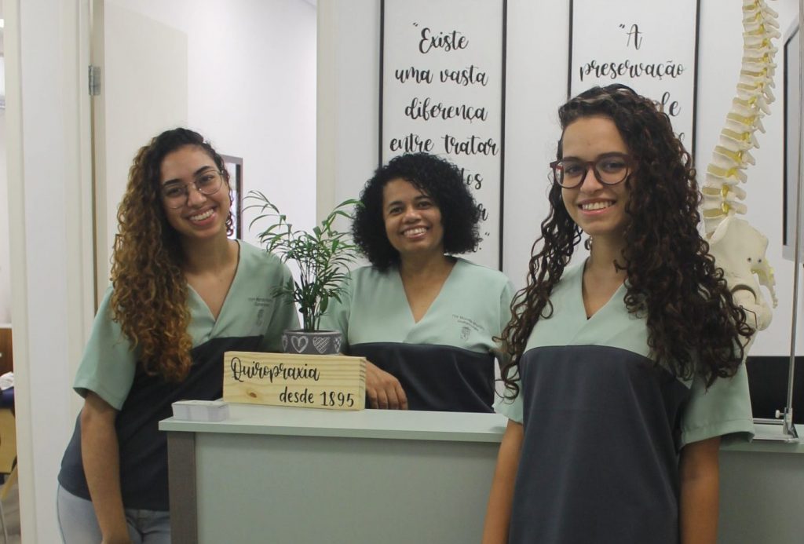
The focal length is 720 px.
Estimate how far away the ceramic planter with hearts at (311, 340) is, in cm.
131.1
